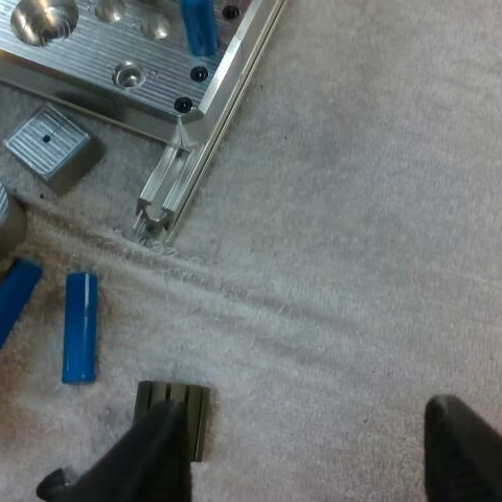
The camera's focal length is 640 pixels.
Prompt: Which vertical rule-of-thirds line is the blue cylinder at (81, 318) nearer to: left or right?
Response: left

Prompt: If the blue cylinder at (81, 318) were dragged vertically to the bottom of the photo, would the bottom-left quarter contain it?
Response: yes

